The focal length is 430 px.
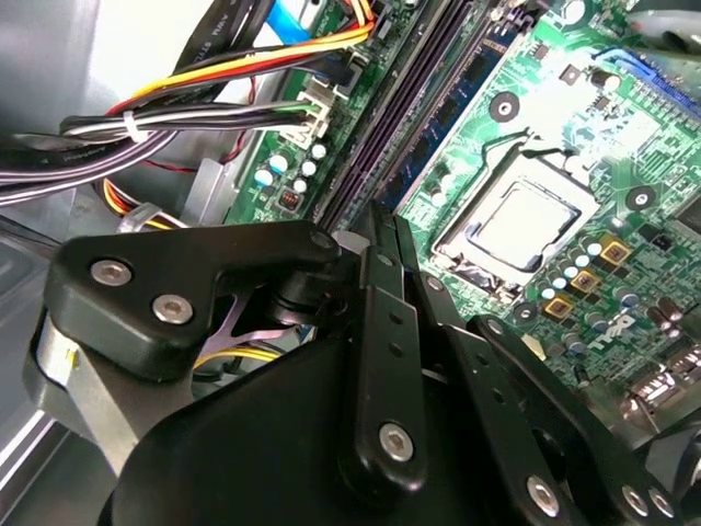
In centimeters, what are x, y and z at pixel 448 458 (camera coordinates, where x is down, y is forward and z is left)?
(3.4, 7.4, -1.7)

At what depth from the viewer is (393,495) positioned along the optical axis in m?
0.06

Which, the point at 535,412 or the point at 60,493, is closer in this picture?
the point at 535,412

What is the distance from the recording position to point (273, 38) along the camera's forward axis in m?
0.14

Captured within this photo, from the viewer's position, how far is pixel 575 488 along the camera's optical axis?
0.281 ft

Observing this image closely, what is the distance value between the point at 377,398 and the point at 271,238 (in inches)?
2.01

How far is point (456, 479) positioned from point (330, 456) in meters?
0.02

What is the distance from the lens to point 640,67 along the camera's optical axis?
150 mm

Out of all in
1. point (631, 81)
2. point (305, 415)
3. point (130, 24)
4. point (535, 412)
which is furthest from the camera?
point (130, 24)

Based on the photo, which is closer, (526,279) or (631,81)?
(631,81)

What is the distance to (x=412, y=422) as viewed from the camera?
0.07 meters

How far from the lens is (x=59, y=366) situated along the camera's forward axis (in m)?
0.08

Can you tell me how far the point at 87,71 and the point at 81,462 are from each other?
0.18 meters

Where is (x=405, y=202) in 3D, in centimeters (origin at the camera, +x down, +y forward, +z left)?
(-2.6, 19.5, -2.5)

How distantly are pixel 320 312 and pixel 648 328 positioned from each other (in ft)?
0.65

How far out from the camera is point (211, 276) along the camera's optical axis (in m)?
0.09

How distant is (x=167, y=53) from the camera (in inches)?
7.48

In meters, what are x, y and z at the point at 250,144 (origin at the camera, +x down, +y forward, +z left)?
(-0.054, 0.200, 0.046)

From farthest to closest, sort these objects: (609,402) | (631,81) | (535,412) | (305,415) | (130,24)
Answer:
(609,402), (130,24), (631,81), (535,412), (305,415)

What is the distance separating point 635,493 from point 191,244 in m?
0.10

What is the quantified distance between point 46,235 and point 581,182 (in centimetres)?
22.2

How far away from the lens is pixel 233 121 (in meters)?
0.14

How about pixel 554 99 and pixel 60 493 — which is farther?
pixel 60 493
